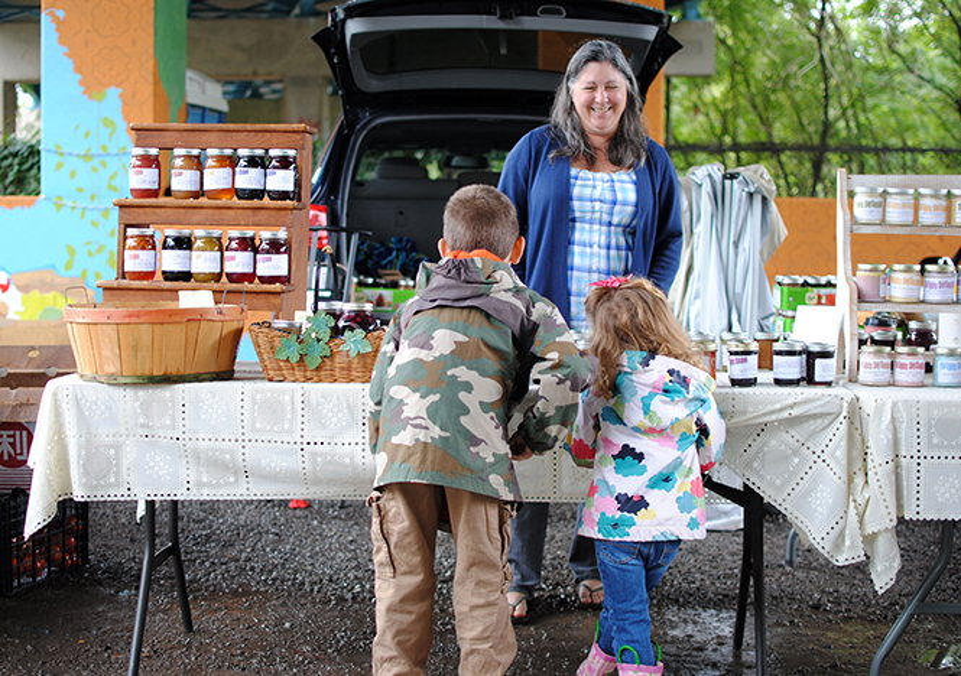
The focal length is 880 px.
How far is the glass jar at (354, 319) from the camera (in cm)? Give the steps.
Edge pixels: (336, 323), (376, 323)
Real size ~ 11.5 cm
Size in the image = 376 - 336 = 40 px
Distance from the camera = focal length * real size / size in the image = 880 * 11.5 / 40 = 253.0 cm
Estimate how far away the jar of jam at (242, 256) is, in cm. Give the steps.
Edge pixels: (240, 230), (239, 283)
Real size ~ 17.1 cm
Size in the image = sqrt((240 - 239)**2 + (283 - 230)**2) = 53 px
Distance from the camera = focal length * real size / size in the image = 880 * 17.1 / 53 = 283.9 cm
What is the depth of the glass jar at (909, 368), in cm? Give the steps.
Edge pixels: (909, 346), (909, 386)
Real size ~ 11.2 cm
Size in the image = 386 - 346 = 40 px
Distance from the camera = focal length * real size / size in the image = 880 * 11.2 / 40 = 246.4 cm
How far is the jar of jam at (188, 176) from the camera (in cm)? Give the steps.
Edge pixels: (187, 148), (185, 198)
Real size ~ 16.9 cm
Size in the image = sqrt((187 - 185)**2 + (198 - 148)**2) = 50 px
Distance from the camera = focal length * real size / size in the image = 880 * 16.9 / 50 = 297.4 cm
